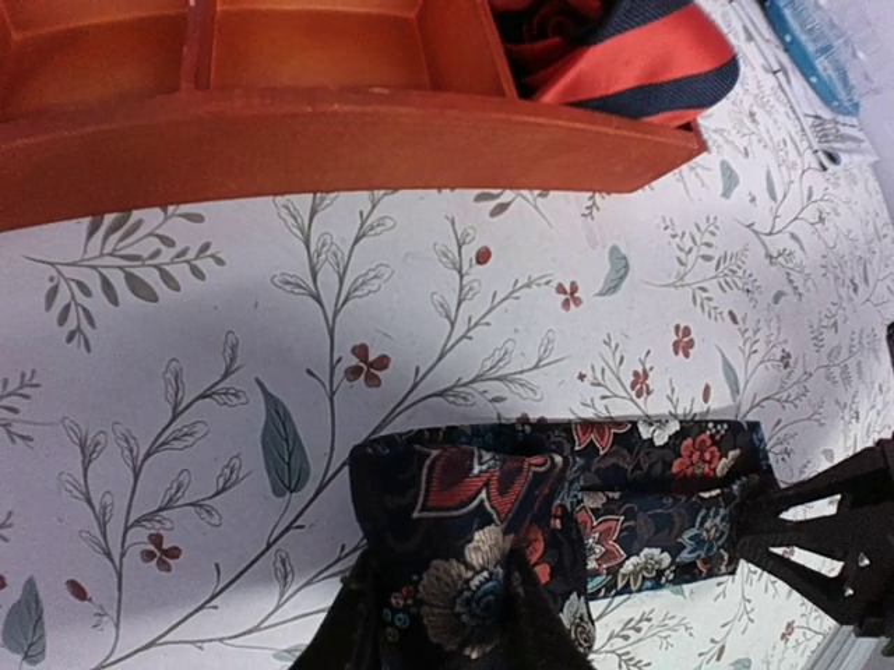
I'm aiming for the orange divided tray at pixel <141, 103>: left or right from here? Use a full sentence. To bring the tool in line with the orange divided tray at pixel <141, 103>, nudge it left.
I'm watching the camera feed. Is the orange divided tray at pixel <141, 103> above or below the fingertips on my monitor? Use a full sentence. In the camera image, the orange divided tray at pixel <141, 103> is above the fingertips.
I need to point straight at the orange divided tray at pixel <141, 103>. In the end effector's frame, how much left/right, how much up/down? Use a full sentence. To line the gripper up with the orange divided tray at pixel <141, 103> in its own frame, it should move 2.7 in to the left and 3.8 in up.
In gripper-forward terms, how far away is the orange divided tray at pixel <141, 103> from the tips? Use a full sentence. Projected onto the approach axis, the distance from the fingertips to the orange divided tray at pixel <141, 103> comes to 1.4 in.
